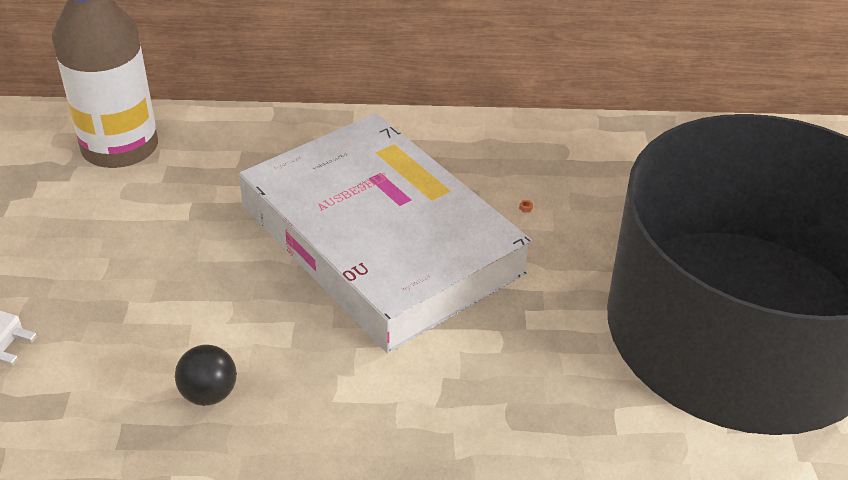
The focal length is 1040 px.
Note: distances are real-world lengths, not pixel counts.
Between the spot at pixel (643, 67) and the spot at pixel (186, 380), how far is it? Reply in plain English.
Roughly 78.6 cm.
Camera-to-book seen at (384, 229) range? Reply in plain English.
Looks like 77.0 cm.
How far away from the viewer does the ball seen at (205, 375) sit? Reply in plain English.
Estimated at 66.5 cm.
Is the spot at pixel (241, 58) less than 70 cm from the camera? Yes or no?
no
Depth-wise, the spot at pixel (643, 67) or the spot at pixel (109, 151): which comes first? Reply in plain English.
the spot at pixel (109, 151)
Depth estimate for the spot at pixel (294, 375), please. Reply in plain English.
The spot at pixel (294, 375) sits about 71.1 cm away.
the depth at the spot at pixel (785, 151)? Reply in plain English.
That's 76.2 cm.
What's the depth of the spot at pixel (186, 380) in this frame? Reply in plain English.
I'd say 66.6 cm.
